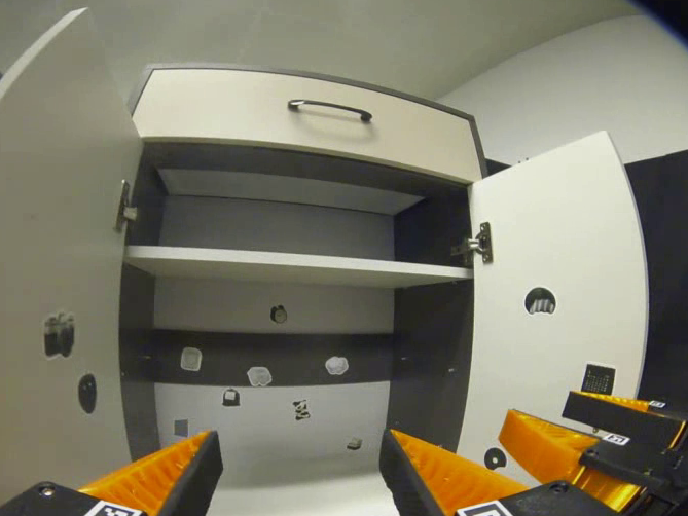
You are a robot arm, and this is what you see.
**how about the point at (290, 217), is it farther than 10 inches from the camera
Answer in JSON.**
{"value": true}

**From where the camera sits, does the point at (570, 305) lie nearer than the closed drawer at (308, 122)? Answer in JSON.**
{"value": true}

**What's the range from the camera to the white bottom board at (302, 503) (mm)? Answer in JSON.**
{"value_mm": 413}

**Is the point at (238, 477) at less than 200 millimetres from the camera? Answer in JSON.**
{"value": false}

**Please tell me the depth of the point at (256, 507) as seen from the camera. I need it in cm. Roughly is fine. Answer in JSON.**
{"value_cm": 39}

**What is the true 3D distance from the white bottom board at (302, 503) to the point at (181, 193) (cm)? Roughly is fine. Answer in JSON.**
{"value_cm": 68}

